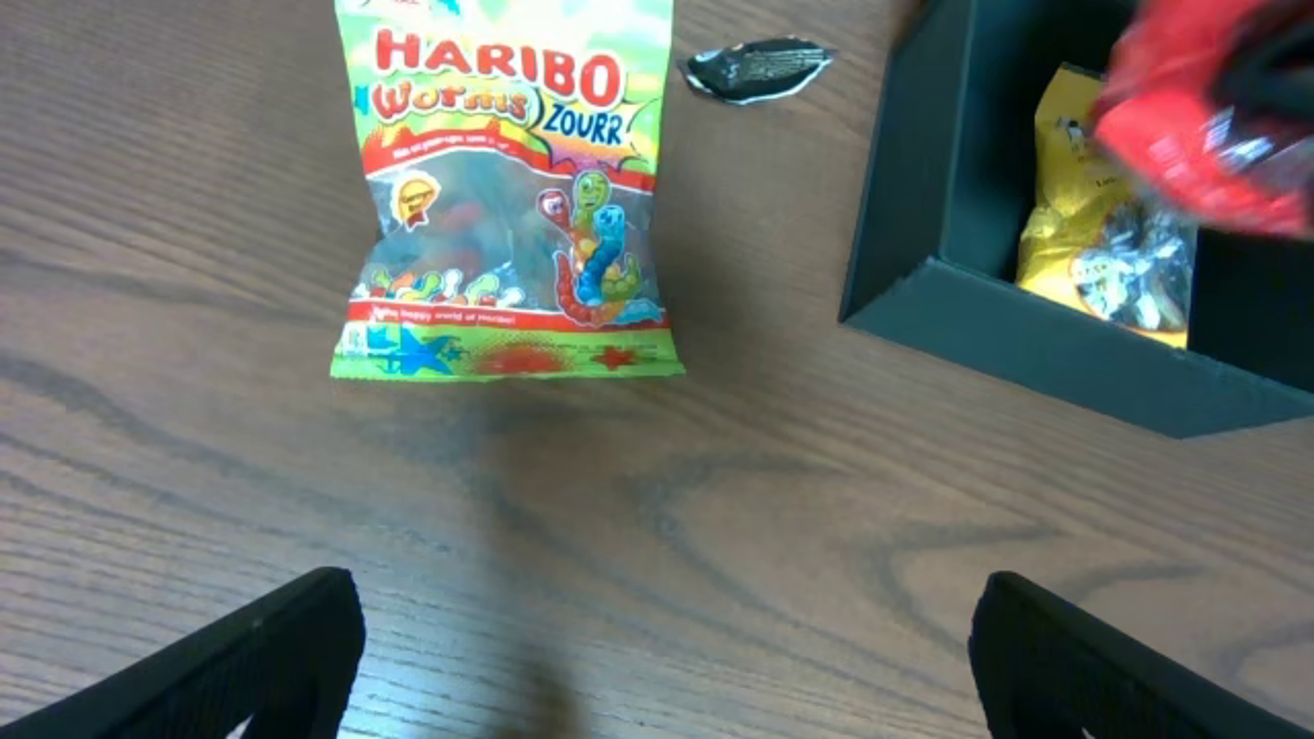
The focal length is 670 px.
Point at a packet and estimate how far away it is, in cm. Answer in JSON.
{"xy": [508, 89], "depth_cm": 28.0}
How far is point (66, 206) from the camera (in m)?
0.27
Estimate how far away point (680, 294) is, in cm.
32.1
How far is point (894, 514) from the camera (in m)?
0.31
